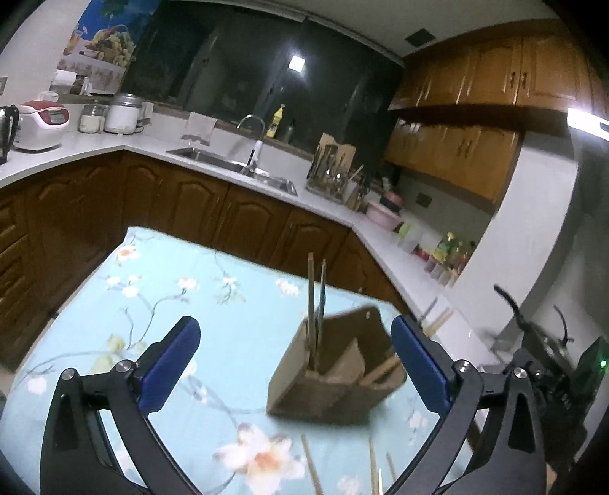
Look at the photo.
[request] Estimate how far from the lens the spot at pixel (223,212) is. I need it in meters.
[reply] approx. 1.23 metres
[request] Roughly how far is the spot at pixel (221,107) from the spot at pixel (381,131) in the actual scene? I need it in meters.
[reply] approx. 1.33 metres
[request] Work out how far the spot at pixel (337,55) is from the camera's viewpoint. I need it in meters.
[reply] approx. 1.42 metres
